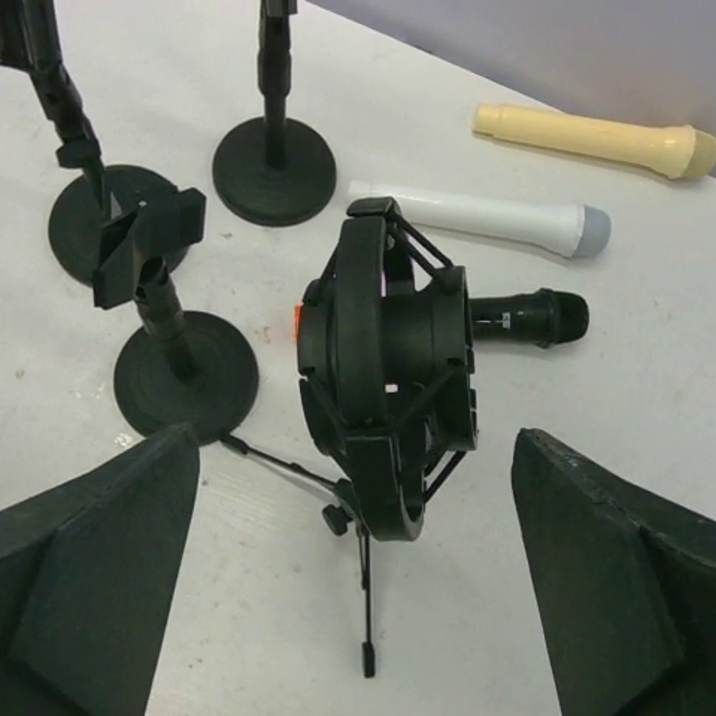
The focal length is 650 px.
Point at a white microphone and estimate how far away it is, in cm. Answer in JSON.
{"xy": [563, 227], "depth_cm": 55.9}
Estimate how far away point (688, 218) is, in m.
0.63
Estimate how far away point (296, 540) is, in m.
0.48
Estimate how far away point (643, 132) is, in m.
0.61
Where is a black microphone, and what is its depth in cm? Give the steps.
Pixel: (545, 316)
Edges: (526, 294), (534, 344)
Size in pixels = sqrt((534 - 526)^2 + (344 - 294)^2) = 51 px
Actual size: about 4.1 cm
Depth = focal length * actual size / size in pixels = 650 * 4.1 / 51 = 52.3 cm
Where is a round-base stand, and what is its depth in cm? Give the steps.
Pixel: (276, 197)
Edges: (212, 172), (334, 172)
Size in pixels = 334 - 212 = 122 px
Actual size: about 10.7 cm
Depth = focal length * actual size / size in pixels = 650 * 10.7 / 122 = 57.0 cm
